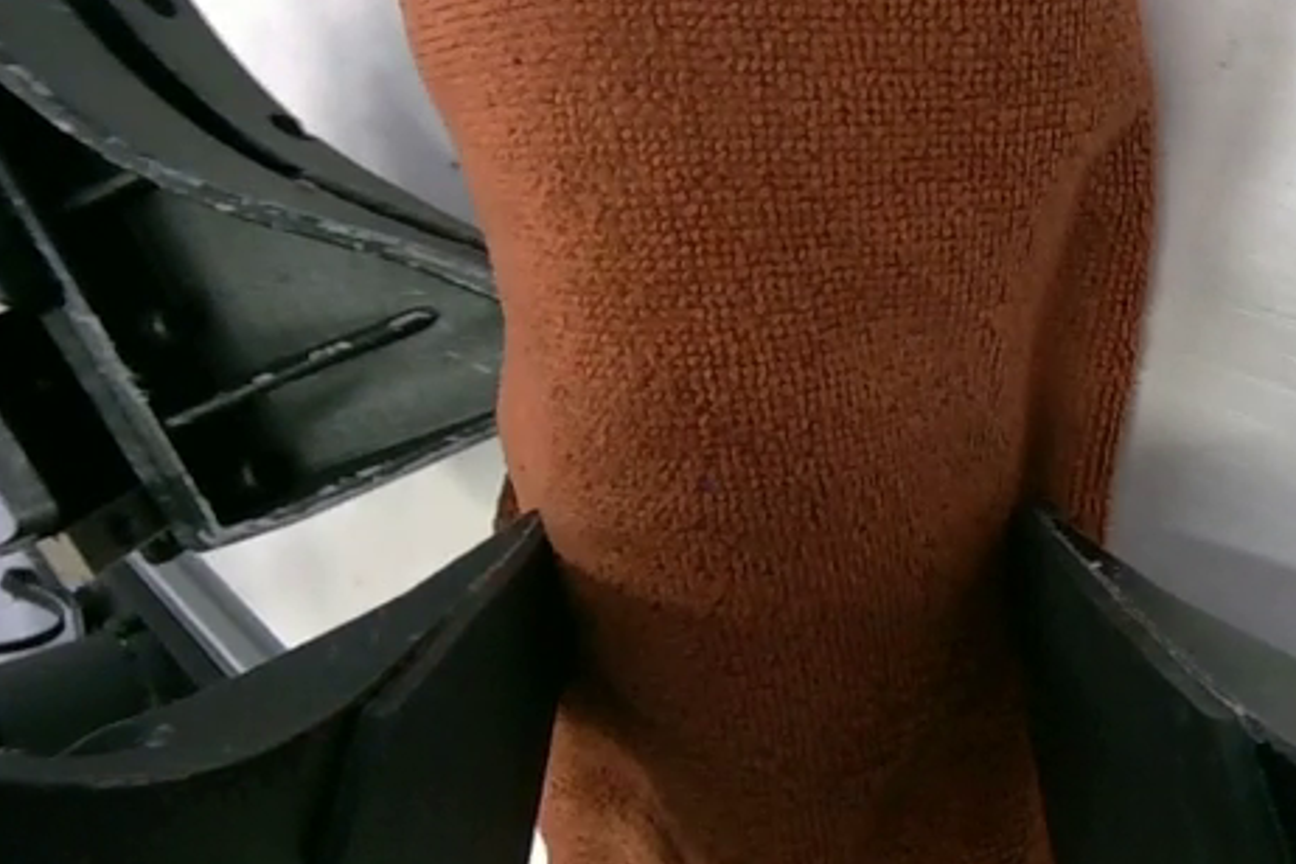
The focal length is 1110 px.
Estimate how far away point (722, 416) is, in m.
0.112
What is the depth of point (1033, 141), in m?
0.110
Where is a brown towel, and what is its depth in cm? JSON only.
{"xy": [781, 49], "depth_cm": 10.1}
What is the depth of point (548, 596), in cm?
13.1
